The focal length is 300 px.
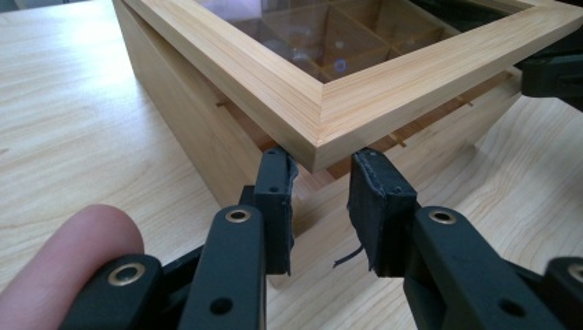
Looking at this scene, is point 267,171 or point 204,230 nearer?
point 267,171

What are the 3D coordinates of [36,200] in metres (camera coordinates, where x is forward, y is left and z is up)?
(0.183, 0.158, -0.022)

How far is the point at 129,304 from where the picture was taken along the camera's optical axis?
0.163 ft

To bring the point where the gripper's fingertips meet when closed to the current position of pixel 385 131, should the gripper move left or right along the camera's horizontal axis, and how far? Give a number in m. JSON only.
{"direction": "right", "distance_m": 0.024}

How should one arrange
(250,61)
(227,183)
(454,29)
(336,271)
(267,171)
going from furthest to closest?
(454,29) → (336,271) → (227,183) → (250,61) → (267,171)

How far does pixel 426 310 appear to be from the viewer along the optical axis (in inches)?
2.55

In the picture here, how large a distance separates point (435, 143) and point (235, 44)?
0.130 m

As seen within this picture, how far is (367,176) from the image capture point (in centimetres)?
8.5

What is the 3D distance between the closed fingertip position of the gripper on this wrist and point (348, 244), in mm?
104

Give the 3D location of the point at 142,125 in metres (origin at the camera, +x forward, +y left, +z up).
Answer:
(0.232, 0.116, 0.031)

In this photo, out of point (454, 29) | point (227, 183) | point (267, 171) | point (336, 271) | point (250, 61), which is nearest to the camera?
point (267, 171)

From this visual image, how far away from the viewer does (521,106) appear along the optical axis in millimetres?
342

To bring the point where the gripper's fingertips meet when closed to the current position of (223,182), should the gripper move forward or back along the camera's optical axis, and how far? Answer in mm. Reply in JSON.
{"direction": "forward", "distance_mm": 58}

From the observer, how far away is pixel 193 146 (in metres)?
0.195

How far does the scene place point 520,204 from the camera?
0.250 meters

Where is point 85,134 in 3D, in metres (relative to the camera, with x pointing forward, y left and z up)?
(0.219, 0.152, 0.023)

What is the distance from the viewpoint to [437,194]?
240 millimetres

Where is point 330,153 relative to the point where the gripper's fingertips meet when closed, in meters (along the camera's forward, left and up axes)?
(-0.019, -0.002, 0.006)

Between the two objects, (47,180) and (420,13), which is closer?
(47,180)

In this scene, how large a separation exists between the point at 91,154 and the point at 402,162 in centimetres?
20.8

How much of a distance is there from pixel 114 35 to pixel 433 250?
34.6 centimetres

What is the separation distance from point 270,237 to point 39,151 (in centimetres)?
21.2

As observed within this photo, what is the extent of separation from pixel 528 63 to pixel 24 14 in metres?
0.439

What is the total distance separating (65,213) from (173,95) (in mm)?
98

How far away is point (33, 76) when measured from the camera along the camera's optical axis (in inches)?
9.69

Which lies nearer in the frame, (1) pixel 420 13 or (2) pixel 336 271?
(2) pixel 336 271

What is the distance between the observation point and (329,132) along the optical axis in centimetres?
9.1
